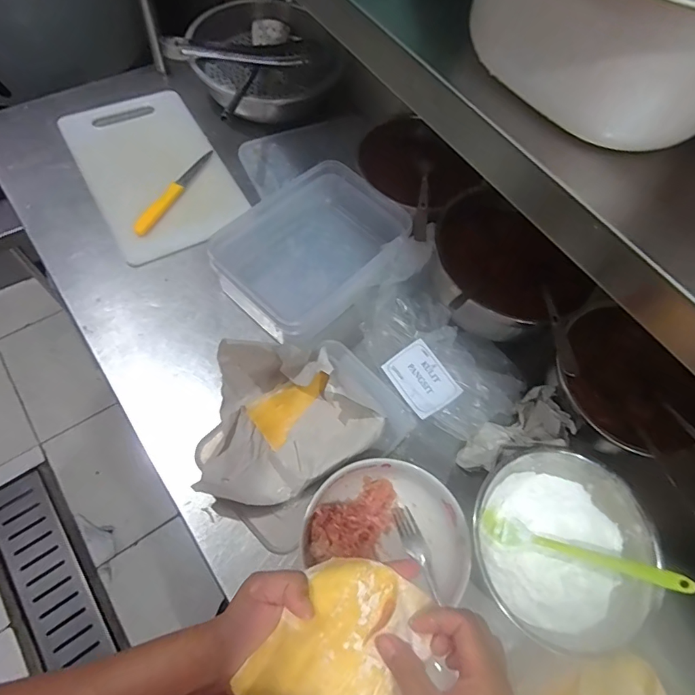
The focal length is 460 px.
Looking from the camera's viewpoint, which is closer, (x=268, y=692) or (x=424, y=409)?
(x=268, y=692)

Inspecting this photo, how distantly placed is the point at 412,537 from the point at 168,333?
0.398 metres

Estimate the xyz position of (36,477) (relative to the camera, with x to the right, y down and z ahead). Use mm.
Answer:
(-860, 359, 1269)

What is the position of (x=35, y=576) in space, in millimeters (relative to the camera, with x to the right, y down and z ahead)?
(-790, 580, 1163)

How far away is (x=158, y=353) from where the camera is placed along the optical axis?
0.599 metres

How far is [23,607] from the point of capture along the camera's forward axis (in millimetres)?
1122

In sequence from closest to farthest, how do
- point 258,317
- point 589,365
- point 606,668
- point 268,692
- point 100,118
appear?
point 268,692, point 606,668, point 589,365, point 258,317, point 100,118

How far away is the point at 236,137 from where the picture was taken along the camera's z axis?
753 millimetres

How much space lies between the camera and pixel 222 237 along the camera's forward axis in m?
0.598

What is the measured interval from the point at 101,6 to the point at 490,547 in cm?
111.0

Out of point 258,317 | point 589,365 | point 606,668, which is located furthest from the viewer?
point 258,317

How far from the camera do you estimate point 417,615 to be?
1.089 feet

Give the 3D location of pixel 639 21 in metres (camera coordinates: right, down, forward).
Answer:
(0.132, -0.148, 0.208)

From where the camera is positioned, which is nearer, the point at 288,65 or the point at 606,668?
the point at 606,668

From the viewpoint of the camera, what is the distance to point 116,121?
74.6cm

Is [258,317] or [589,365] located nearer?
[589,365]

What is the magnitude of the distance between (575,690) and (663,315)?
38.6 cm

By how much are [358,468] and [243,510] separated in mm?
141

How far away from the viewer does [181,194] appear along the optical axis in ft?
2.271

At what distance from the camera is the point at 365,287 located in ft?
1.982

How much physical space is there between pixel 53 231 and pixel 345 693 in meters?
0.665

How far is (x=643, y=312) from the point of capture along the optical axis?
0.502m

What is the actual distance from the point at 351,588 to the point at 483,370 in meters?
0.345
